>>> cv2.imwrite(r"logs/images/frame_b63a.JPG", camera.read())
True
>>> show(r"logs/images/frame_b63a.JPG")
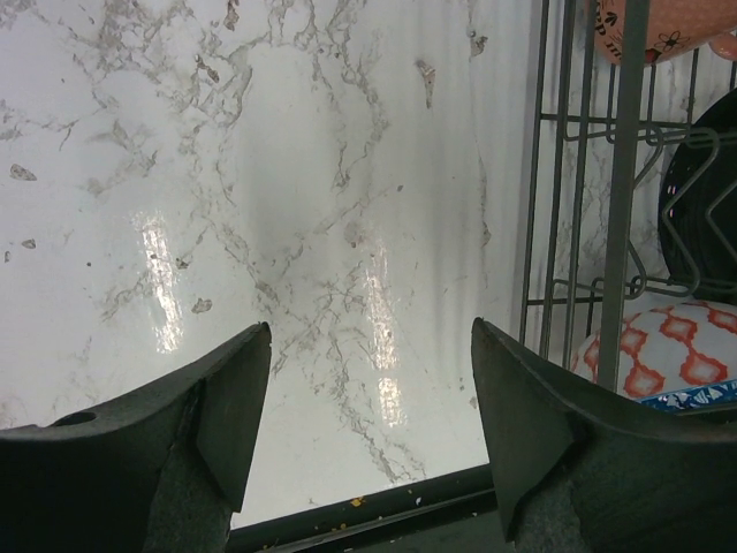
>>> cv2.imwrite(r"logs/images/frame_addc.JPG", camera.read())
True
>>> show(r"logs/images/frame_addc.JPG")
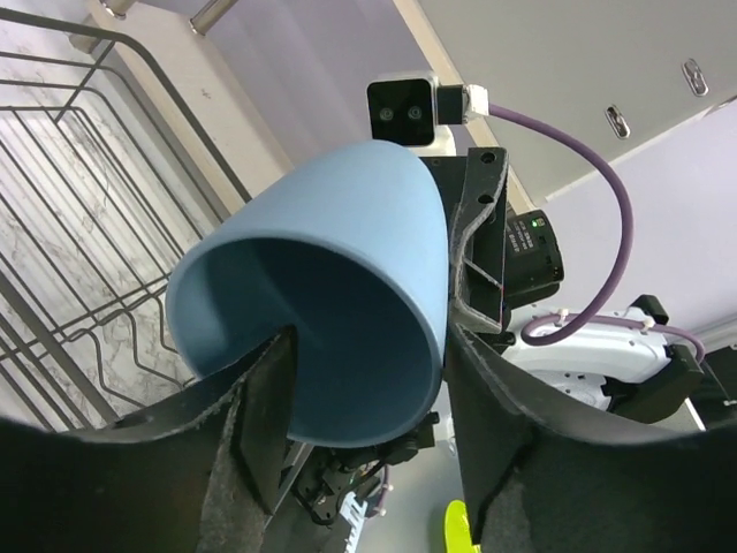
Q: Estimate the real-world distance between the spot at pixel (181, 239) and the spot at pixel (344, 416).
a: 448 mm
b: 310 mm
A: a
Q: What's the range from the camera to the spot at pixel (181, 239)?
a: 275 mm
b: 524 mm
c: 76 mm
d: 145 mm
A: b
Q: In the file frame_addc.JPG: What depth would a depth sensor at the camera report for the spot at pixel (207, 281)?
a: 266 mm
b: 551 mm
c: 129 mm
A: c
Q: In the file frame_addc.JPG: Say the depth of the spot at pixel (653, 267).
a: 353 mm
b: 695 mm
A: b
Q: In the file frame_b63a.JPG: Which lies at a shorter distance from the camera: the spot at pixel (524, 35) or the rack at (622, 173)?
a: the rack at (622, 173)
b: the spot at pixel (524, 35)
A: a
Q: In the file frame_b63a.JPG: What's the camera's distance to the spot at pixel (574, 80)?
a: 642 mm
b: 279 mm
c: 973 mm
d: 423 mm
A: b
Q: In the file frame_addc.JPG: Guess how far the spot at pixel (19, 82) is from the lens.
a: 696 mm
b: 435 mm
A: b
